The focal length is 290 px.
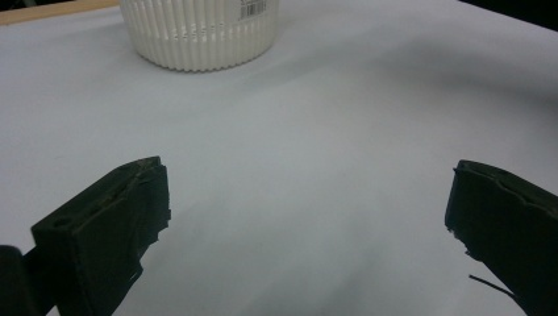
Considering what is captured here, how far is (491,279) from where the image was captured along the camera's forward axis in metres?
0.16

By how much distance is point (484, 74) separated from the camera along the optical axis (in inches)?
12.63

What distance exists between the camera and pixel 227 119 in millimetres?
225

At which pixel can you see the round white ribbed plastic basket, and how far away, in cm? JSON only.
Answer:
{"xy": [198, 36], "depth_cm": 23.7}

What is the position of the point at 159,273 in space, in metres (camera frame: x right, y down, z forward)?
(-0.059, 0.057, 0.140)

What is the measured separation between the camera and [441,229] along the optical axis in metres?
0.17

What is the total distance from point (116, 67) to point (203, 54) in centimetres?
8.3

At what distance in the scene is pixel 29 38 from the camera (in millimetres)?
279

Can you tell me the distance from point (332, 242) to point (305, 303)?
3.7 cm

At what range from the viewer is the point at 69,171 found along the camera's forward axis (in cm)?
17.6

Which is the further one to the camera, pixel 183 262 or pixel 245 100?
pixel 245 100

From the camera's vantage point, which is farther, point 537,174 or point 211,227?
point 537,174

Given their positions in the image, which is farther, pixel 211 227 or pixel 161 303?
pixel 211 227

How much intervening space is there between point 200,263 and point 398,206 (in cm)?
12.5

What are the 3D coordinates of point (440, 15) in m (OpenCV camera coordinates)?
(0.252, -0.224, 0.443)

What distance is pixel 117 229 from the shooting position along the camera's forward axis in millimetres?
64

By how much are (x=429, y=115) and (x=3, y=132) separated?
329mm

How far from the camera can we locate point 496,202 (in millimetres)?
70
